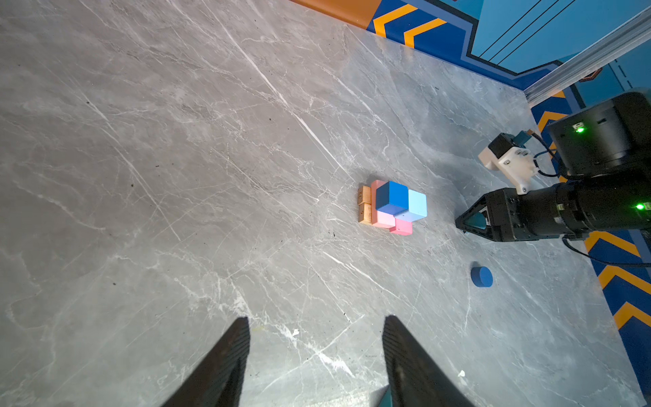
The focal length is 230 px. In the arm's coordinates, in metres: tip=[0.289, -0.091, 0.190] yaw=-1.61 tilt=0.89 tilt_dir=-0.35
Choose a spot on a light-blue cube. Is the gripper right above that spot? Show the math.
Light-blue cube: pixel (417, 212)
Going straight down, the gripper lands at: (256, 308)
Error right in the image ≈ 0.184 m
Error up in the image ≈ 0.104 m
Image right, in the arm's axes = (cos(yaw), sin(yaw)) = (cos(-1.61), sin(-1.61)) = (-0.039, -0.999)
Image up, in the arm's axes = (-sin(yaw), cos(yaw)) = (0.999, -0.039)
Move = error right × image right + error up × image up = 0.184 × (-0.039, -0.999) + 0.104 × (0.999, -0.039) = (0.097, -0.188) m
New position = tip + move = (0.289, -0.091) + (0.097, -0.188) = (0.386, -0.279) m
Length of the move = √(0.097² + (-0.188)²) = 0.212 m
Lined up (within 0.02 m)? 0.212 ≥ 0.02, so no
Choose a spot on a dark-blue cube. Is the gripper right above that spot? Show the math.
Dark-blue cube: pixel (392, 194)
Going straight down, the gripper lands at: (256, 308)
Error right in the image ≈ 0.148 m
Error up in the image ≈ 0.123 m
Image right, in the arm's axes = (cos(yaw), sin(yaw)) = (cos(-1.61), sin(-1.61)) = (-0.039, -0.999)
Image up, in the arm's axes = (-sin(yaw), cos(yaw)) = (0.999, -0.039)
Move = error right × image right + error up × image up = 0.148 × (-0.039, -0.999) + 0.123 × (0.999, -0.039) = (0.117, -0.153) m
New position = tip + move = (0.289, -0.091) + (0.117, -0.153) = (0.406, -0.244) m
Length of the move = √(0.117² + (-0.153)²) = 0.193 m
Lined up (within 0.02 m)? 0.193 ≥ 0.02, so no
